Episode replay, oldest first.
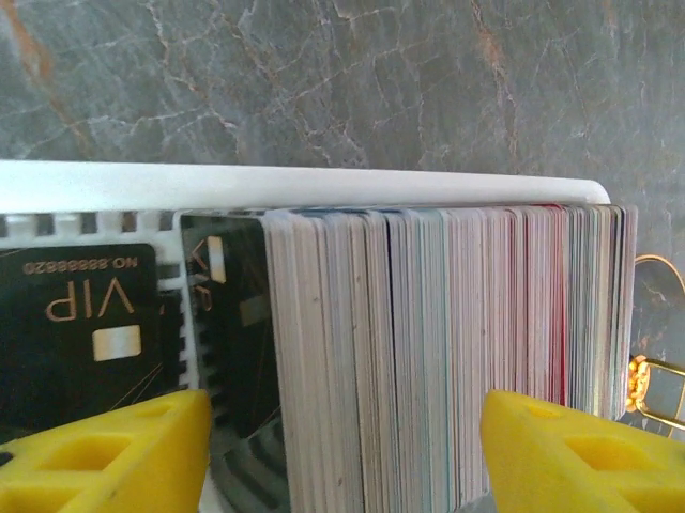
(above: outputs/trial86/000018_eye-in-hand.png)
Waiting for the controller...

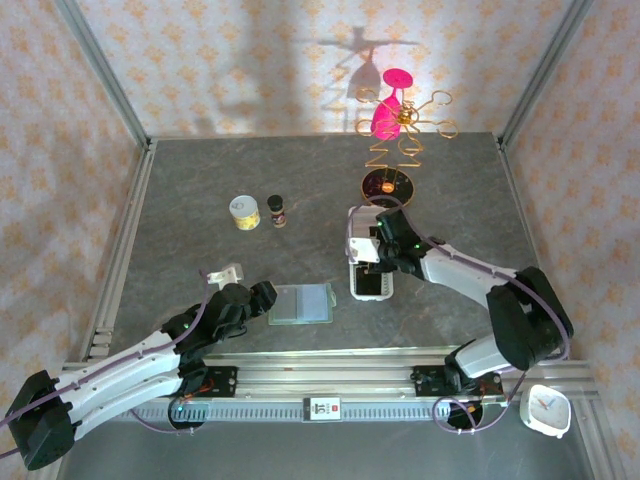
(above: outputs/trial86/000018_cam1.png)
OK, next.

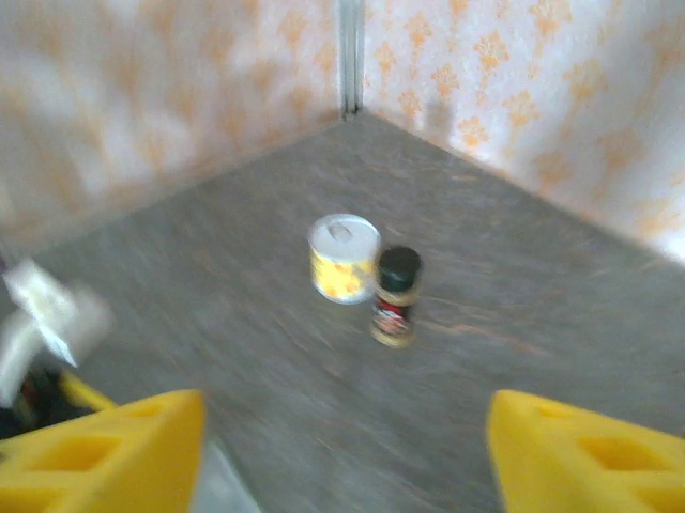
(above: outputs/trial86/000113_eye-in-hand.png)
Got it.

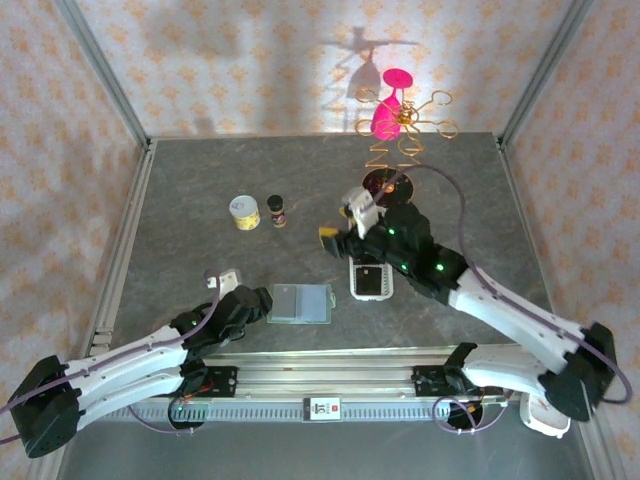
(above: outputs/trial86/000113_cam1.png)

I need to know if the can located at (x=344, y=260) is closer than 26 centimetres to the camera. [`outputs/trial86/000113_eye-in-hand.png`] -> no
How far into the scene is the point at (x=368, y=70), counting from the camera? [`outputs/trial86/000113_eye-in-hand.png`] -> 80.5 centimetres
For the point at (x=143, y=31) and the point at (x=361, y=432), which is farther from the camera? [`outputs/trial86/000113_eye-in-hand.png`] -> the point at (x=143, y=31)
